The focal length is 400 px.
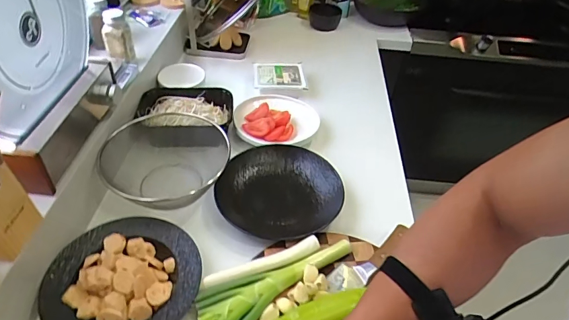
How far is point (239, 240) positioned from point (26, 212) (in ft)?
1.058

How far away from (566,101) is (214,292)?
151.2cm

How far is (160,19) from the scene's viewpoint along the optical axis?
100.2cm

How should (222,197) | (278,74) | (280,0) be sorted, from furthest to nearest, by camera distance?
(280,0), (278,74), (222,197)

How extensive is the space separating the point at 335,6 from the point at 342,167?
57.9cm

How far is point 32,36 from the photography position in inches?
21.93

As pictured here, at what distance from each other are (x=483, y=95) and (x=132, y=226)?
4.298ft

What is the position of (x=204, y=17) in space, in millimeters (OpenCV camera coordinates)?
(-224, -401, 1113)

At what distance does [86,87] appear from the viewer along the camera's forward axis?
737 mm

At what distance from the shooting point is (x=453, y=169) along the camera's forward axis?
1.663m

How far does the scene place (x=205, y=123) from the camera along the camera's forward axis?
31.59 inches

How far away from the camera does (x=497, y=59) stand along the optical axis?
1374mm

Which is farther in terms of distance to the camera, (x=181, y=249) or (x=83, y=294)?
(x=181, y=249)

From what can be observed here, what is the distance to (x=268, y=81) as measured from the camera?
0.984 meters

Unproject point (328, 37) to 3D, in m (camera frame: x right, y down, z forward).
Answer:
(0.149, -0.416, 1.343)

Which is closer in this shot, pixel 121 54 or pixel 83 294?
pixel 83 294

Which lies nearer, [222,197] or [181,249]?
[181,249]

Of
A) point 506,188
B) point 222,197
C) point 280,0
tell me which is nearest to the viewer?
point 506,188

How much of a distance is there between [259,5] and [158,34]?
37.0 centimetres

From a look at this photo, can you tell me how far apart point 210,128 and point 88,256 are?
0.330 metres

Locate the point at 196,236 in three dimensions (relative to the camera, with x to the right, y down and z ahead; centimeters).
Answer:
(-15.4, 13.4, 69.5)

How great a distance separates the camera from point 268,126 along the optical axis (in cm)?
87.5

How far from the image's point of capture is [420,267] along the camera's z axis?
40.4cm
